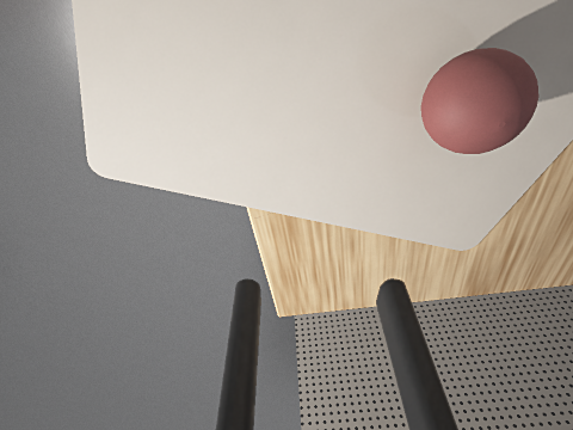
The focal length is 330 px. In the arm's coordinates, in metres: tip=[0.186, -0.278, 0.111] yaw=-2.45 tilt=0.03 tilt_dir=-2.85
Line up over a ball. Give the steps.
Ball: at (480, 100)
Spot straight below the gripper: (292, 98)
Error right in the image: about 0.091 m
Error up in the image: about 0.016 m
Image right, in the arm's axes = (cos(yaw), sin(yaw)) = (cos(-2.45), sin(-2.45)) = (-0.770, -0.638)
Image up, in the arm's axes = (-sin(yaw), cos(yaw)) = (0.638, -0.770)
Move = error right * image right + error up * image up = 0.091 * (-0.770, -0.638) + 0.016 * (0.638, -0.770) = (-0.060, -0.070) m
Goal = tip + move = (0.186, -0.278) + (-0.060, -0.070) = (0.126, -0.348) m
Length of the move = sqrt((-0.060)^2 + (-0.070)^2) = 0.092 m
Already lined up (within 0.02 m)? 0.092 >= 0.02, so no
